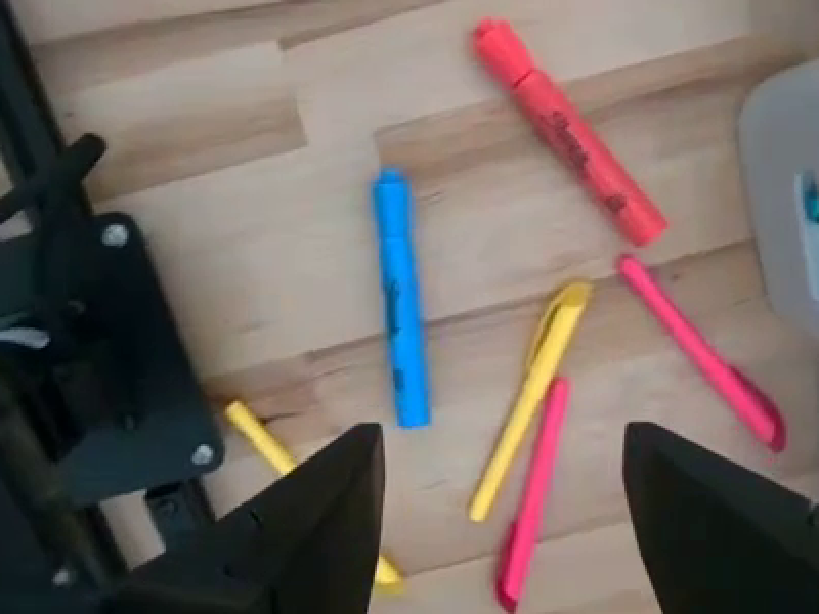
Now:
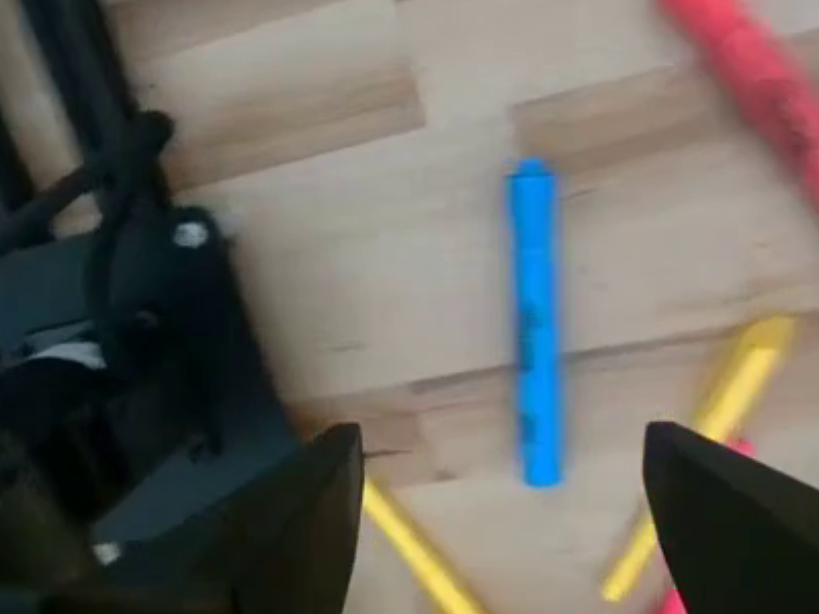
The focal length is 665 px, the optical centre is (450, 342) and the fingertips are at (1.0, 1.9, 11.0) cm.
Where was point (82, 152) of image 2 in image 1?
[7, 167]
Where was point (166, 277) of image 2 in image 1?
[90, 273]
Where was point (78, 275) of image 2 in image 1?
[27, 268]
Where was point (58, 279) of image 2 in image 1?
out of view
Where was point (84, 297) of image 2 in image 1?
[30, 287]
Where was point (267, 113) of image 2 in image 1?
[172, 136]
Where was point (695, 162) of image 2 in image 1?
[511, 170]
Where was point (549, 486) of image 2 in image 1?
[418, 427]
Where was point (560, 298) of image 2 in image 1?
[419, 277]
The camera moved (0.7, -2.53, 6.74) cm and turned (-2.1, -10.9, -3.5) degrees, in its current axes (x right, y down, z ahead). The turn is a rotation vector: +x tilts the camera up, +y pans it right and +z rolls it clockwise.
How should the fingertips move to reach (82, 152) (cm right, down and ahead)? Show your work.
Match in image 1: (7, 167)
Lens distortion: small
Without the rotation = (7, 167) rotated by (2.1, 10.9, 3.5) degrees = (178, 138)
Disparity in x = 178 - 82 = 96 px
Pixels from centre = 178 - 450 = -272 px
Depth = (focal length × move right - pixels from centre × move ahead) / disparity = (665 × 0.7 - (-272) × 6.74) / 96 = (465.5 - (-1833.28)) / 96 = 2298.78 / 96 = 23.9 cm
Right of the camera = (x - centre x) × depth / focal length = (82 - 450) × 23.9 / 665 = -13.2 cm
Down from the camera = (y - centre y) × depth / focal length = (152 - 342) × 23.9 / 665 = -6.8 cm
Offset = (right, down, depth) - fingertips = (-13.2, -6.8, 23.9) - (1.0, 1.9, 11.0) = (-14.2, -8.7, 12.9) cm
Would the fingertips close on that exact spot? no
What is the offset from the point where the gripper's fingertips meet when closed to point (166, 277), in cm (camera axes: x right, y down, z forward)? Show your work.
Match in image 1: (90, 273)
Lens distortion: small
Without the rotation = (90, 273) rotated by (2.1, 10.9, 3.5) degrees = (244, 238)
Disparity in x = 244 - 166 = 78 px
Pixels from centre = 244 - 450 = -206 px
Depth = (focal length × move right - pixels from centre × move ahead) / disparity = (665 × 0.7 - (-206) × 6.74) / 78 = (465.5 - (-1388.44)) / 78 = 1853.94 / 78 = 23.8 cm
Right of the camera = (x - centre x) × depth / focal length = (166 - 450) × 23.8 / 665 = -10.2 cm
Down from the camera = (y - centre y) × depth / focal length = (277 - 342) × 23.8 / 665 = -2.3 cm
Offset = (right, down, depth) - fingertips = (-10.2, -2.3, 23.8) - (1.0, 1.9, 11.0) = (-11.2, -4.2, 12.8) cm
Would the fingertips close on that exact spot? no
